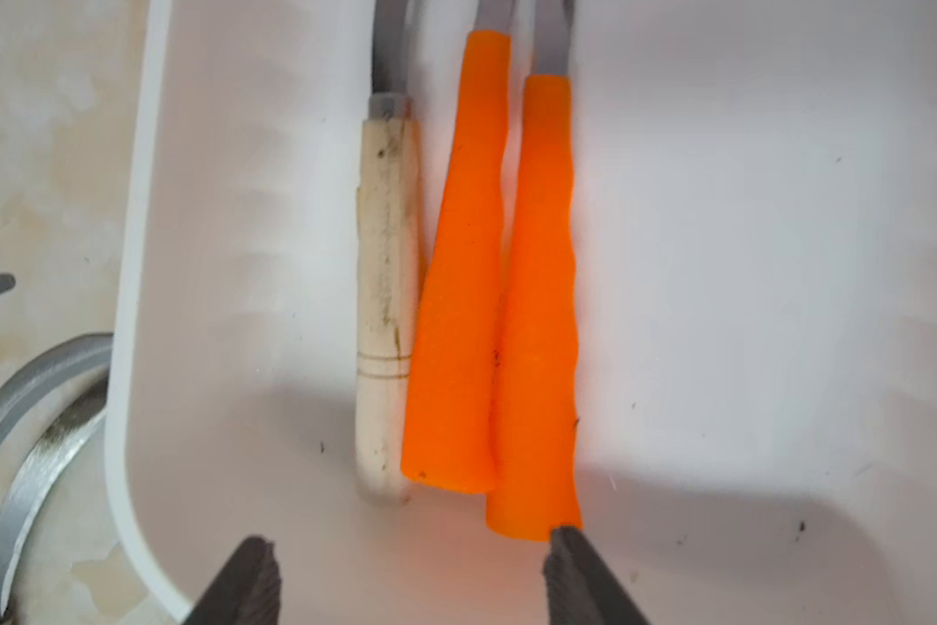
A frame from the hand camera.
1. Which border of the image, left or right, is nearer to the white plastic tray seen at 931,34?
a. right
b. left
a
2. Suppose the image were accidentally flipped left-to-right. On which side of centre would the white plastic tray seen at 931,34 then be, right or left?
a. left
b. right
a
